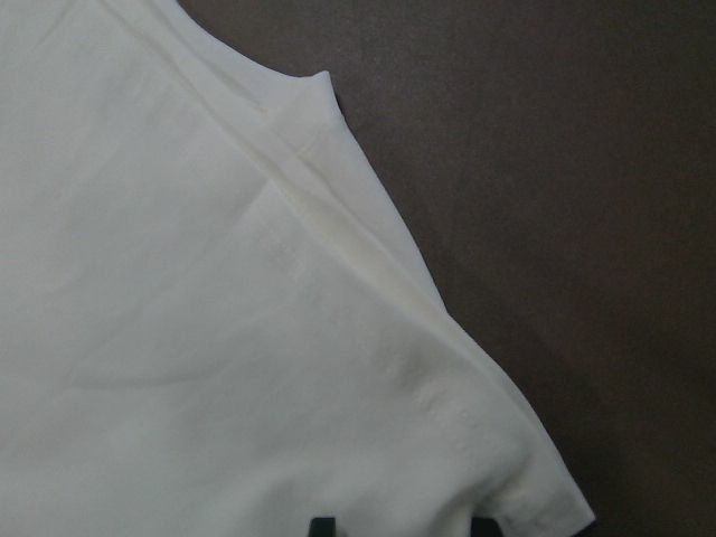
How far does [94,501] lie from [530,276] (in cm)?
17.6

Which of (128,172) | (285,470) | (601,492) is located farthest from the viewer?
(128,172)

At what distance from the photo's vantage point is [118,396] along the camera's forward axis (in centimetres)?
19.9

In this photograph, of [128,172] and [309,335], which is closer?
[309,335]

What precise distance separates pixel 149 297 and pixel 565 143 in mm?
167

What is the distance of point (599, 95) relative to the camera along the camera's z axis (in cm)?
17.8

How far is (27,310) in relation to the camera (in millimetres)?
223

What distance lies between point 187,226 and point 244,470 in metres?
0.098

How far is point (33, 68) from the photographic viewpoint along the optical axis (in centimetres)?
26.3

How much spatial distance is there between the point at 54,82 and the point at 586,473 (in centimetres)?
28.5

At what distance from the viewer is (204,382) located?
191 millimetres

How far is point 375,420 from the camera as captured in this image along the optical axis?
16.9 cm

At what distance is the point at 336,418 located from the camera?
0.173 metres

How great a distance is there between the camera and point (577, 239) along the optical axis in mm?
168

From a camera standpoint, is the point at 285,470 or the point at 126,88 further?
the point at 126,88

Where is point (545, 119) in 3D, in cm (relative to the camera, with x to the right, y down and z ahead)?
(6.5, -5.2, 18.2)

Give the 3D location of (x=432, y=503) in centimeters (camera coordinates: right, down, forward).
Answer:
(2.2, 7.1, 15.4)

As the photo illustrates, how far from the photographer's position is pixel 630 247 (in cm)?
16.2

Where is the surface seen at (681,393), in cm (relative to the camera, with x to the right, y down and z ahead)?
(9.3, 3.6, 14.8)

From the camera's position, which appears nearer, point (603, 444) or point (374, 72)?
point (603, 444)

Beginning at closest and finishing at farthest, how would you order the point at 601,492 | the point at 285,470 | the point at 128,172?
the point at 601,492 → the point at 285,470 → the point at 128,172

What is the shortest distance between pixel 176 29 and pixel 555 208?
19.2 cm

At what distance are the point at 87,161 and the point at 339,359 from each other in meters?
0.154
